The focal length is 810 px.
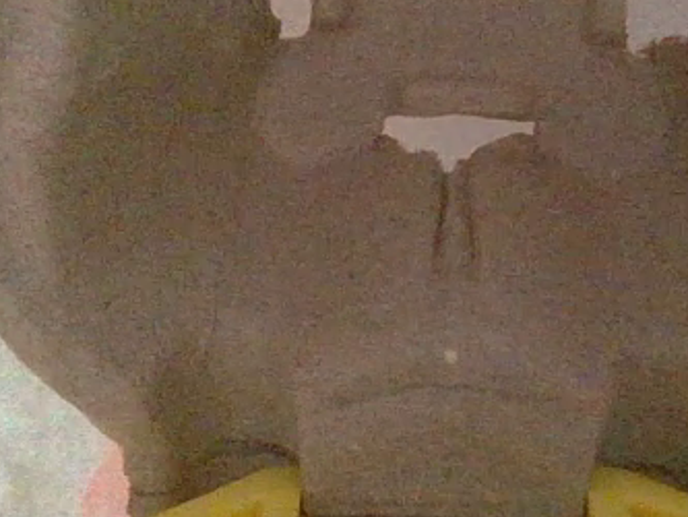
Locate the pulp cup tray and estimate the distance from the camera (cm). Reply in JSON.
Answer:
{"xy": [451, 224], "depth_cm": 9.7}

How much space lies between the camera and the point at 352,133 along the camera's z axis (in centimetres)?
11.3

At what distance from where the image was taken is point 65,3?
7.2 centimetres

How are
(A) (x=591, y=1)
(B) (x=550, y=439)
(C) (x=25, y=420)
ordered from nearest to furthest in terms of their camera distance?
(B) (x=550, y=439)
(A) (x=591, y=1)
(C) (x=25, y=420)

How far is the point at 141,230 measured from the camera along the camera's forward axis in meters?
0.09

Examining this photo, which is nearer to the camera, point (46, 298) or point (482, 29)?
point (46, 298)

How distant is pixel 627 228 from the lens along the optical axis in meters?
0.10

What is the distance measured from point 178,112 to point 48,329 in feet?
0.09

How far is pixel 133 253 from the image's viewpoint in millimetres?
90

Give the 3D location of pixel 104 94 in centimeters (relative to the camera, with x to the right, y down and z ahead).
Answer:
(-2.3, -1.6, 8.1)

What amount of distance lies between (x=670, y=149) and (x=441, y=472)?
5.4 centimetres

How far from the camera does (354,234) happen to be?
3.91 inches

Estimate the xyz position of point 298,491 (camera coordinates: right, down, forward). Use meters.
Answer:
(-0.004, 0.024, 0.086)

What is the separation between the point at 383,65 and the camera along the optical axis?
11.1 centimetres

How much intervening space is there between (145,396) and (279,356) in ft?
0.05

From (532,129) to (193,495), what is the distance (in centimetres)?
6.5

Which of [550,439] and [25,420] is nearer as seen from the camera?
[550,439]

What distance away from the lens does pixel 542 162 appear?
0.11 metres
